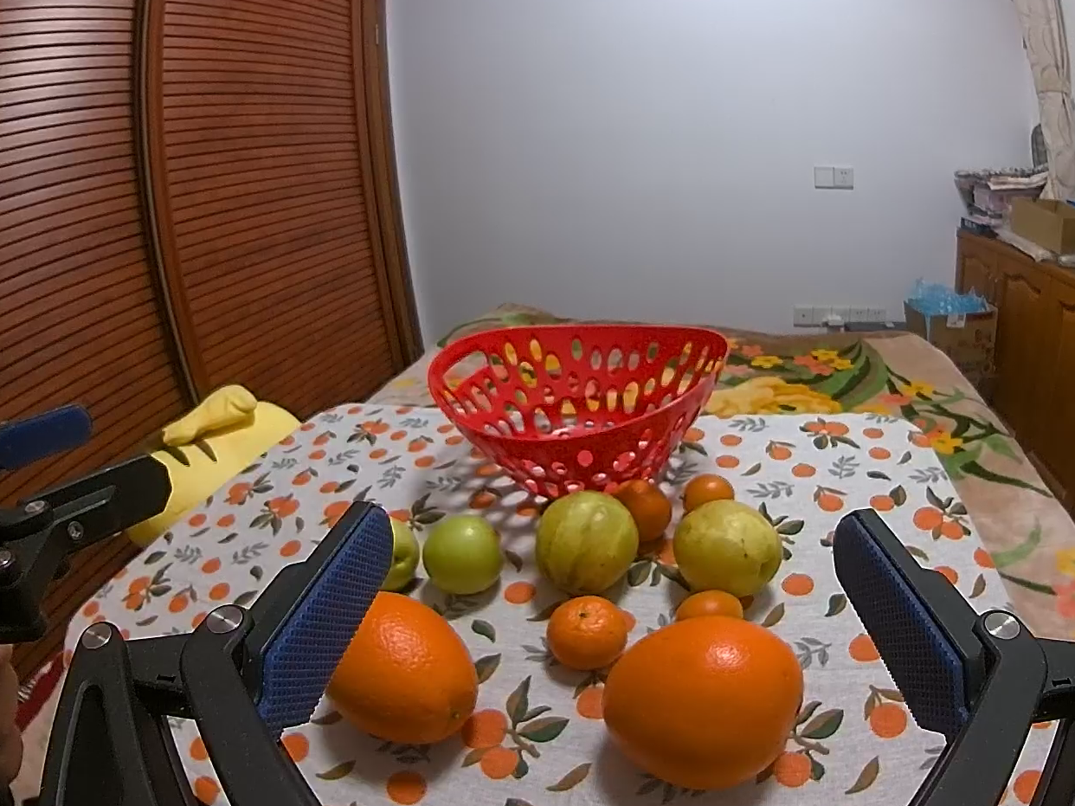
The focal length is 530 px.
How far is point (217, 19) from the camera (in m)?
0.70
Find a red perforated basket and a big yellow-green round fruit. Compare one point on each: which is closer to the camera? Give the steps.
Red perforated basket: pixel (572, 407), depth ≈ 53.6 cm
Big yellow-green round fruit: pixel (586, 536), depth ≈ 29.2 cm
Comparison: 29.2 < 53.6
Closer: big yellow-green round fruit
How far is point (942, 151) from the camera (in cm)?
183.7
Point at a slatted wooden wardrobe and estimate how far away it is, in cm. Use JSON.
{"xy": [168, 211], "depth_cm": 69.0}
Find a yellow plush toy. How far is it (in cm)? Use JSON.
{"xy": [230, 427], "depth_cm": 71.3}
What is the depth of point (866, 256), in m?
2.09
